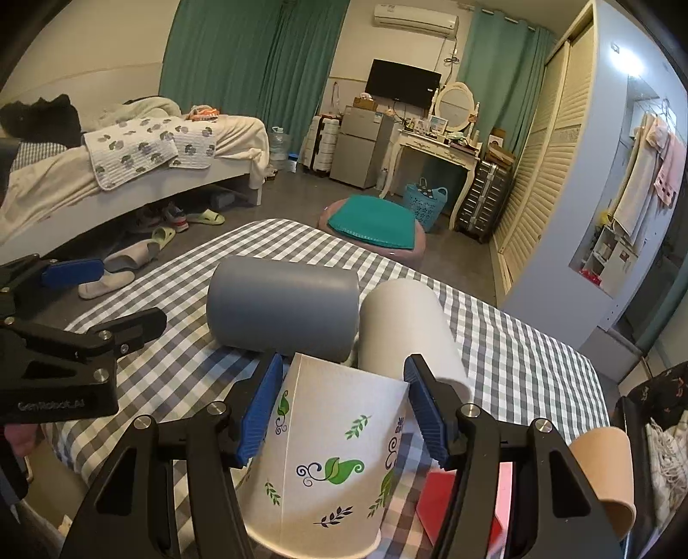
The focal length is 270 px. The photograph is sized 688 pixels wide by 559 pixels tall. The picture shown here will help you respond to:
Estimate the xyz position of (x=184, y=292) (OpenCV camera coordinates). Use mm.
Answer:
(-157, 3, 229)

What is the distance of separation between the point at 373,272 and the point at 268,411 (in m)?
0.253

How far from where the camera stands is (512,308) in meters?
1.195

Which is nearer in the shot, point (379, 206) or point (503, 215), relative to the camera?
point (379, 206)

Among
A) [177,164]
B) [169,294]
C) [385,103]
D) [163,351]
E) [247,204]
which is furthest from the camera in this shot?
[385,103]

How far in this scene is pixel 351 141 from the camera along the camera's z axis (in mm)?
2305

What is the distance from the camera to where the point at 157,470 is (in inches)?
1.88

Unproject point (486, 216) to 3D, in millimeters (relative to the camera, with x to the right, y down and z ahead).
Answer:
(1254, -638, 2032)

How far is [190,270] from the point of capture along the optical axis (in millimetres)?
256

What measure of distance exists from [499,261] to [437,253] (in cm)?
47.8

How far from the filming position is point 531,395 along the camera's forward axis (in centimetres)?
20.9

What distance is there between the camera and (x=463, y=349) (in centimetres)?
24.8

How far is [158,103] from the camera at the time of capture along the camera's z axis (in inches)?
38.01

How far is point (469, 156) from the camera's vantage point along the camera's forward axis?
1.865m

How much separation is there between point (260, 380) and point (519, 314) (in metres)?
1.464

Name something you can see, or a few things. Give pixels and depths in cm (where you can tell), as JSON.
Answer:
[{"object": "tan cup", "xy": [602, 468]}, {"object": "grey cup", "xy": [283, 310], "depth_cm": 16.5}, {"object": "pink block", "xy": [438, 499], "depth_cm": 10.5}, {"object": "white cup", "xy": [409, 331], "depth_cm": 15.6}]

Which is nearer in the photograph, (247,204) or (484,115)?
(247,204)

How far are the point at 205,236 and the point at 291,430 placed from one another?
1416 mm
